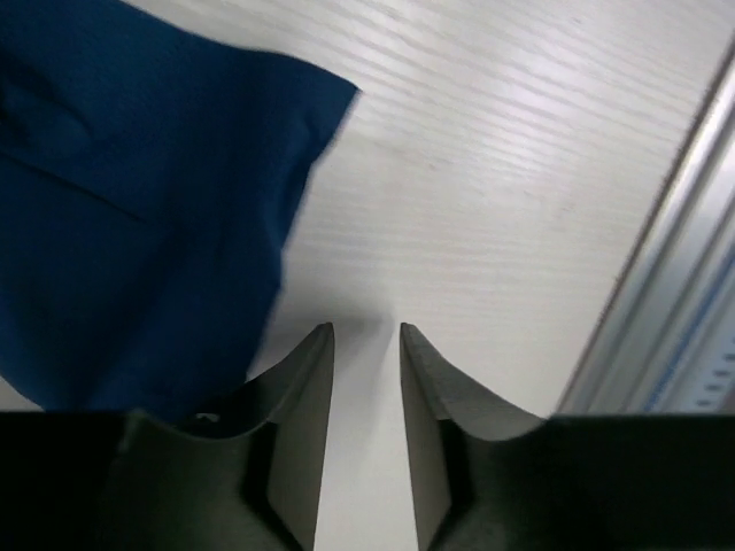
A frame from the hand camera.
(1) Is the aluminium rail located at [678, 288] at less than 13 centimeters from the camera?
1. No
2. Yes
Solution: 1.
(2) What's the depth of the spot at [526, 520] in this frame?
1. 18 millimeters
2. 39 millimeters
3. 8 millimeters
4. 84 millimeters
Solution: 2.
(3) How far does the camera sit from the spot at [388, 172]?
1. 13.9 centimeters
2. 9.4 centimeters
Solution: 1.
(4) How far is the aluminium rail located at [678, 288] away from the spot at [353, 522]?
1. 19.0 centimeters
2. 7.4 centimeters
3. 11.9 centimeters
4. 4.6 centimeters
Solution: 1.
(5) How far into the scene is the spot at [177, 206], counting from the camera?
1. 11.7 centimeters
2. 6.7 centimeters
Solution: 1.
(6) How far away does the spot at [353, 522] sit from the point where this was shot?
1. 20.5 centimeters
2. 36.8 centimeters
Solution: 1.
